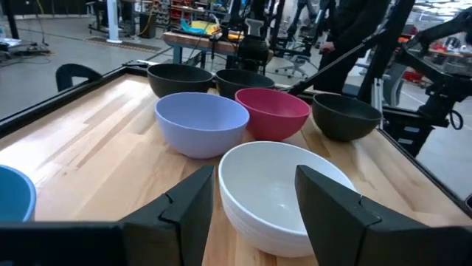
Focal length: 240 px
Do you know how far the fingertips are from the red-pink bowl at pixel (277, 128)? 333 mm.
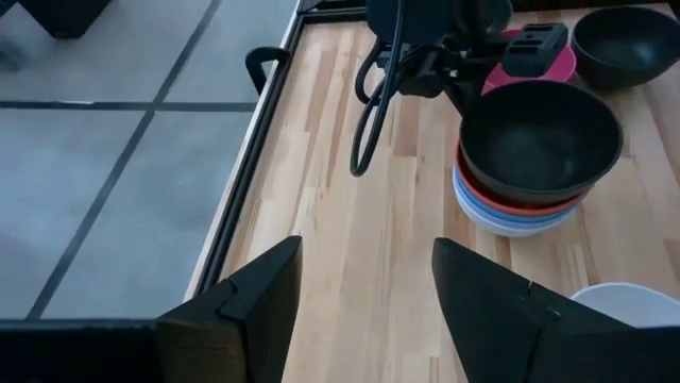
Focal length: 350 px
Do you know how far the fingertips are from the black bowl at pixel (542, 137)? 369 mm.
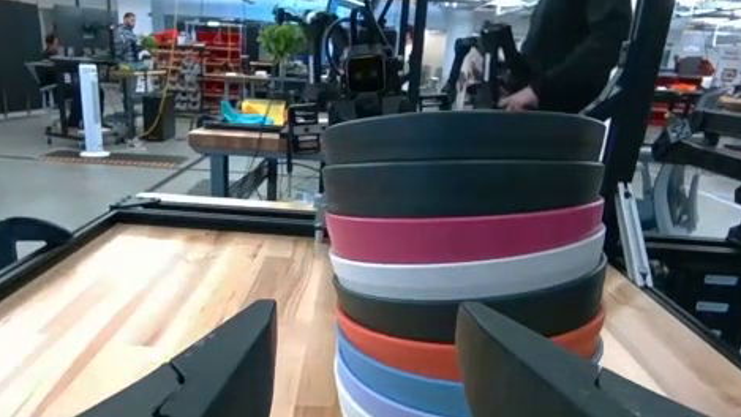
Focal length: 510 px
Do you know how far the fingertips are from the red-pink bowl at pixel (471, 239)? 120 mm.
